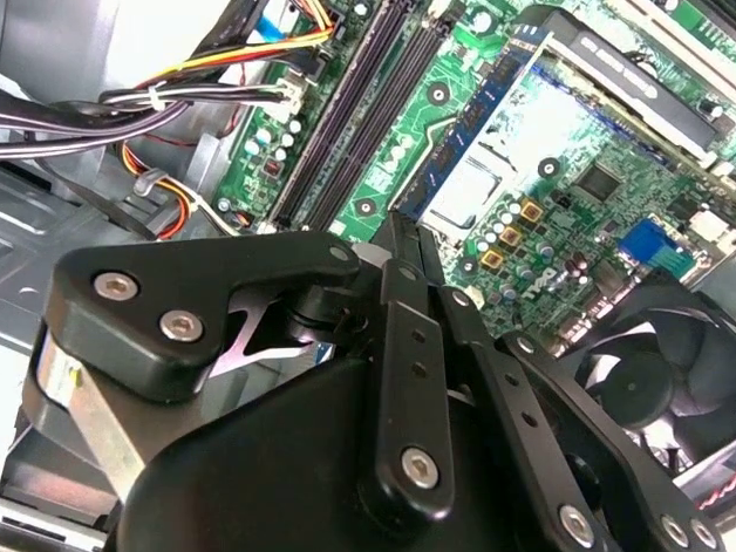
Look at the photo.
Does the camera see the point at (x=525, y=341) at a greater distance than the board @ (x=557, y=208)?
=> Nope.
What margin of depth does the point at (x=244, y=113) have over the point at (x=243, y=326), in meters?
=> Around 0.16 meters deeper.
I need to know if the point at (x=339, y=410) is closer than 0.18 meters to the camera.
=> Yep.
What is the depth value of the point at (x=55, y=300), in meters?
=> Roughly 0.07 meters.
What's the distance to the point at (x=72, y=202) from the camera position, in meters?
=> 0.29 meters.
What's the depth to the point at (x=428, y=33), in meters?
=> Looks like 0.22 meters.
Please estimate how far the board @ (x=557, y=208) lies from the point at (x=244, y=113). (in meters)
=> approx 0.19 meters
